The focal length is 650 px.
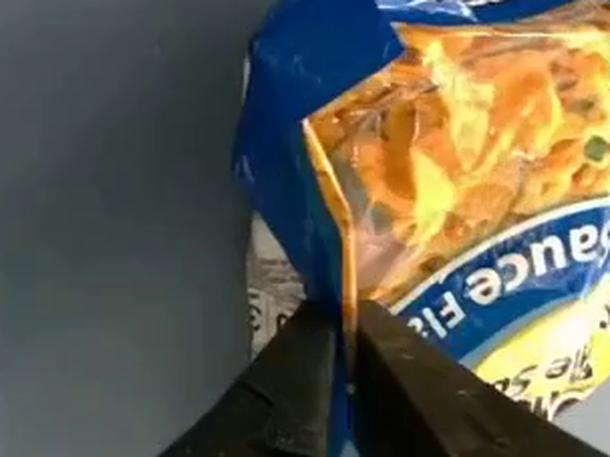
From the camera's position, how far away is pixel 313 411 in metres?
0.070

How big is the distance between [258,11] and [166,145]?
29mm

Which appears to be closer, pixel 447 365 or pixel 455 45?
pixel 447 365

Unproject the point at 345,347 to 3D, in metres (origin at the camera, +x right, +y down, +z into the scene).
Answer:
(0.006, 0.017, 0.096)

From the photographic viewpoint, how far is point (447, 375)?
0.078 meters

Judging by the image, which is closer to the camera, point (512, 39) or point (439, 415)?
point (439, 415)

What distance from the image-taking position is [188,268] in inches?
4.75

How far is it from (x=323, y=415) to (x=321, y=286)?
3.2 centimetres

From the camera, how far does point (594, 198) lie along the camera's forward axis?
0.408 ft

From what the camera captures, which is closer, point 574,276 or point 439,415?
point 439,415

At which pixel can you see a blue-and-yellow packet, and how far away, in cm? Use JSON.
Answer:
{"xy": [496, 168], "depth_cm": 11.3}

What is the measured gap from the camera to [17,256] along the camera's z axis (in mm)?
103

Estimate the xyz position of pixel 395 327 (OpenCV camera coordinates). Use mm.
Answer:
(13, 14, 94)

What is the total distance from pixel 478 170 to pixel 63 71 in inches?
2.69

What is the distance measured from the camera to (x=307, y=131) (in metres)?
0.095

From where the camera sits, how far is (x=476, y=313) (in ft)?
0.386

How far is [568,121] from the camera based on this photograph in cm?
11.7

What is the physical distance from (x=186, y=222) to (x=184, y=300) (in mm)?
15
